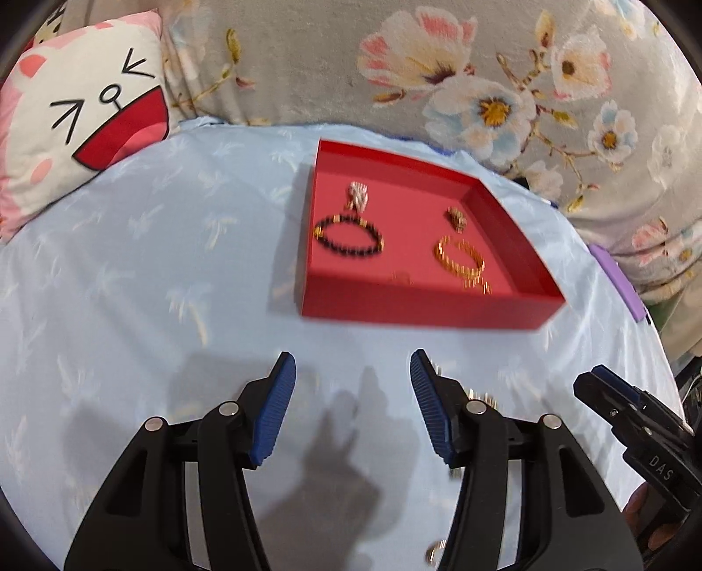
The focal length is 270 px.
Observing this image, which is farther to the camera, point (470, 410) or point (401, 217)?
point (401, 217)

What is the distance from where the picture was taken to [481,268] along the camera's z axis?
0.887 ft

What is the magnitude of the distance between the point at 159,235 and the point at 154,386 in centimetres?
14.6

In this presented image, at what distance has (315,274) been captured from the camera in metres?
0.15

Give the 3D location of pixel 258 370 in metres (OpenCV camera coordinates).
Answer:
(-0.056, 0.051, 0.150)

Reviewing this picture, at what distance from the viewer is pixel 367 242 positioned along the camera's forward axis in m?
0.26

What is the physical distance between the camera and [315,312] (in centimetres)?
17.7

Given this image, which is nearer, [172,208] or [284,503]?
[284,503]

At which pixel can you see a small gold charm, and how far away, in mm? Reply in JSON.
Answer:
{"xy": [456, 218], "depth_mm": 316}

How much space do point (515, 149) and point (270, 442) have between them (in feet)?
1.99

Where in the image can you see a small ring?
(400, 277)

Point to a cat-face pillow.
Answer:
[84, 114]

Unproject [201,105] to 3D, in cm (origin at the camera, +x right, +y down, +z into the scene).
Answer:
(-28.7, -34.4, 37.1)

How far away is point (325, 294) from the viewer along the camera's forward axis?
0.16m

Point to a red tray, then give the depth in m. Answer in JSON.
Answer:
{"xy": [421, 308], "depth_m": 0.180}

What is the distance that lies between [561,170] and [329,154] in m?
0.52

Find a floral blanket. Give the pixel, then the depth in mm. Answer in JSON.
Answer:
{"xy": [439, 66], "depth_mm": 319}

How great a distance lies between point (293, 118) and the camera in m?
0.42

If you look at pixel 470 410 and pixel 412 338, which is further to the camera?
pixel 412 338

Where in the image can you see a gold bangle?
[459, 259]

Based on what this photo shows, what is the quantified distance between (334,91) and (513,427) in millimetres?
498

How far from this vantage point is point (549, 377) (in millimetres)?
193

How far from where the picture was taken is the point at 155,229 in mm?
204
